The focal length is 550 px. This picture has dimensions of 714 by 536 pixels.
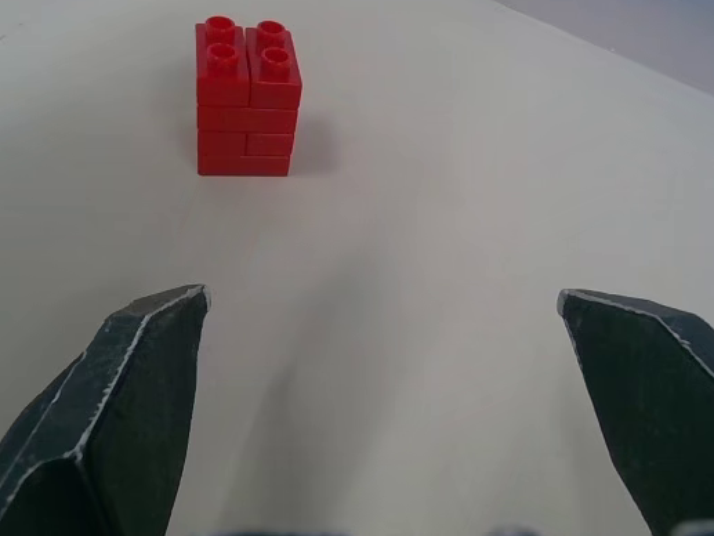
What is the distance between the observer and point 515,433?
135 mm

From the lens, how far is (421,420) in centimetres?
13.4

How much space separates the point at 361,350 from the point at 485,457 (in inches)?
1.55

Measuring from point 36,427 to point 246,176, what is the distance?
12.8 centimetres

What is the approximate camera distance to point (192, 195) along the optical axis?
0.548ft

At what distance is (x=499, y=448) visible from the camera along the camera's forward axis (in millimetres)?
132

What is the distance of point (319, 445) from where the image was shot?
0.412 ft

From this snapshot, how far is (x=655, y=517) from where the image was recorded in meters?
0.077

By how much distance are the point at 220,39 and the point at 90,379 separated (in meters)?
0.129

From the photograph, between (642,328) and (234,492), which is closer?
(642,328)

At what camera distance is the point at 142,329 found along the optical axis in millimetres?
74

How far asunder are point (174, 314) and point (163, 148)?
10.9 cm

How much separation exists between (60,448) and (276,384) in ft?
0.250

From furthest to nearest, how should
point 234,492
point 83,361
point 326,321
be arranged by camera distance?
point 326,321
point 234,492
point 83,361

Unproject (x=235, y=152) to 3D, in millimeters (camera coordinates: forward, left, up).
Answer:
(171, 38, 37)

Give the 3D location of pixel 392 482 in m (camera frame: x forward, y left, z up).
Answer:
(0.124, -0.008, -0.048)

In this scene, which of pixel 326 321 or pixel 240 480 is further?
pixel 326 321

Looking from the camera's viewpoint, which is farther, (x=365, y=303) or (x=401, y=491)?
(x=365, y=303)

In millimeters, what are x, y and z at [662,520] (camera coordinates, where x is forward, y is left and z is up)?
(76, -41, -34)

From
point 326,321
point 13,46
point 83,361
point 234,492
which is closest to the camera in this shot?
point 83,361

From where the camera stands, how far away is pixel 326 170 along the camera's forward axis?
0.185 meters

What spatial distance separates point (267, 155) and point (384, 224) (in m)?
0.044

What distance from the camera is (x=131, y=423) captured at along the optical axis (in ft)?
0.218
